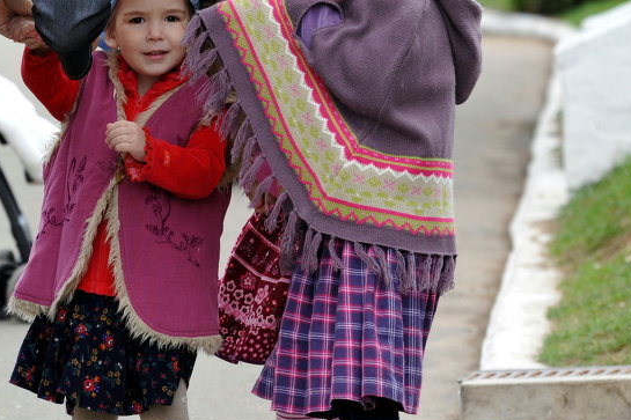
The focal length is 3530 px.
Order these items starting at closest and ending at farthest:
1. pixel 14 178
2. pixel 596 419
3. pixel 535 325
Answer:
pixel 596 419 < pixel 535 325 < pixel 14 178

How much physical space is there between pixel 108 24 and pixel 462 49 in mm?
772

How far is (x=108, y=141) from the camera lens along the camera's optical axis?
708 cm

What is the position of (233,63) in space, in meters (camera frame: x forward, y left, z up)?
(6.88, 0.16, 0.29)

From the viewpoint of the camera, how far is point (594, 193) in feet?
47.2

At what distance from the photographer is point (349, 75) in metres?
6.74

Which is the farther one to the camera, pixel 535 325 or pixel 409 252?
pixel 535 325

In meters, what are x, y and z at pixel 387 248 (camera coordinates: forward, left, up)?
(6.80, -0.14, -0.07)

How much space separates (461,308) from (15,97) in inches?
79.6

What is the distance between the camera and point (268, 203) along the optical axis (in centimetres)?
704

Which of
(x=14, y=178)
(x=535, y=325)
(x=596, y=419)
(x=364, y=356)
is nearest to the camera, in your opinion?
(x=364, y=356)

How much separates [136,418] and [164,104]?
110 inches

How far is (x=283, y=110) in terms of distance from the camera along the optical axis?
6889 millimetres

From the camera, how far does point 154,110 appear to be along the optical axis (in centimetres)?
733

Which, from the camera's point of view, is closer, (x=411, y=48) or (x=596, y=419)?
(x=411, y=48)

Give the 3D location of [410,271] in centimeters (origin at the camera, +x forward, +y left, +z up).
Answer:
(680, -18, -12)

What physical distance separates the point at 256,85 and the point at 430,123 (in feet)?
1.14

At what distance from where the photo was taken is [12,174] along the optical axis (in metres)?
17.1

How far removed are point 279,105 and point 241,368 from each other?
432 centimetres

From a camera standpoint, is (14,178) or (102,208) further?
(14,178)

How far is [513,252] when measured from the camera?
1363cm

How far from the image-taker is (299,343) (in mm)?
6880

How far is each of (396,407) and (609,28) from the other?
28.0ft
